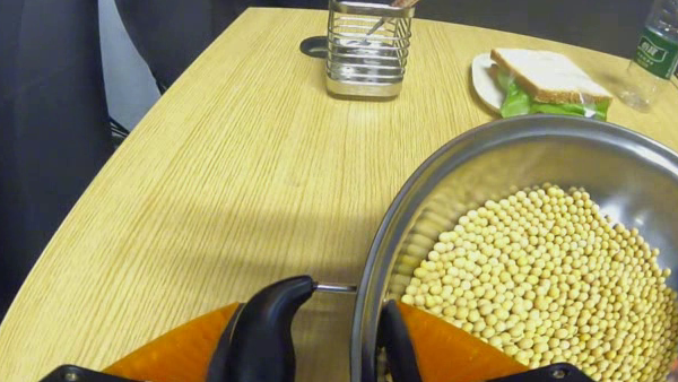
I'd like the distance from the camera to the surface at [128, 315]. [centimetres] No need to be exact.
About 16 cm from the camera.
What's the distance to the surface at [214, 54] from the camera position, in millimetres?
That's 371 mm.
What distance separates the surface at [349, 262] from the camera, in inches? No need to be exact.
That's 8 in.
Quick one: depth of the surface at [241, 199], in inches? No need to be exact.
9 in or so.
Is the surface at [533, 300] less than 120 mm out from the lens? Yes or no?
no
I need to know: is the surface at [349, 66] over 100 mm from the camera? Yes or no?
yes
